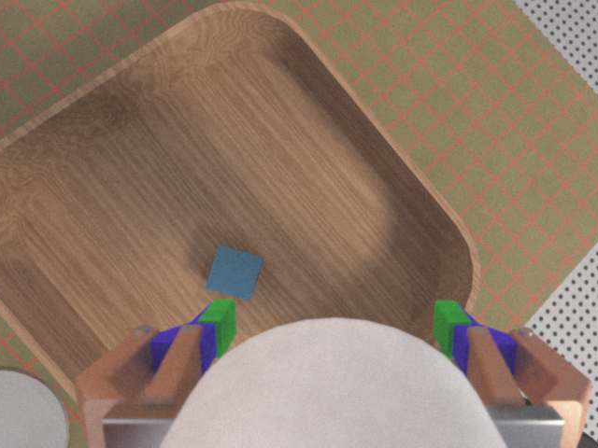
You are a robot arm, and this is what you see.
the surface at column 307, row 129 left-right relation to gripper: Left
left-right and up-down from the tool axis to the surface at column 478, row 48: 14 cm to the right; 16 cm up
gripper line to the bin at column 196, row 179, vertical (wrist cam): 4 cm up
lateral gap from the fingertips to the coaster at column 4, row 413: 25 cm to the left
the block distance from fingertips: 17 cm
